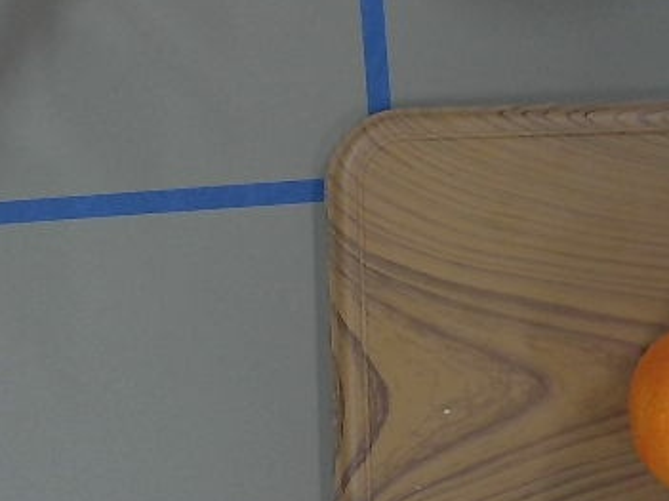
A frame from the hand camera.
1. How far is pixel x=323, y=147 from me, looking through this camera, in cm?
37.9 cm
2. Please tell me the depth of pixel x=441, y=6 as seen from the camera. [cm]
38.0 cm
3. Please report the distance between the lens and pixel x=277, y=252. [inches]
14.8 in
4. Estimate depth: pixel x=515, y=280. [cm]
36.9 cm
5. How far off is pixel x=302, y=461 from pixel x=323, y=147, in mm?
132 mm
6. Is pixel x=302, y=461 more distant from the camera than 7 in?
yes
